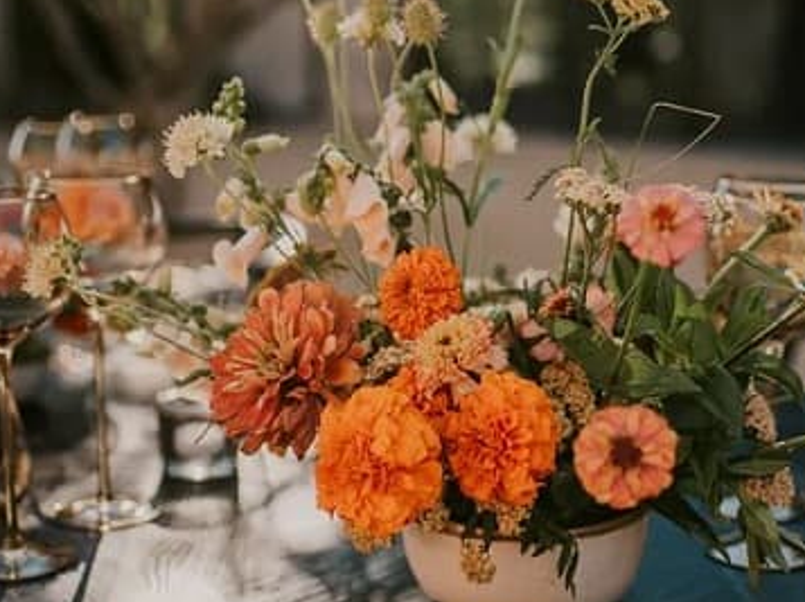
[INFO] the glass stem seen at (7, 449) real-world length (m): 0.12
[INFO] the flower arrangement in vase seen at (506, 352) observed depth (m): 1.14
[INFO] the thin flower stem seen at (515, 30) distance from viewpoint (m): 1.26
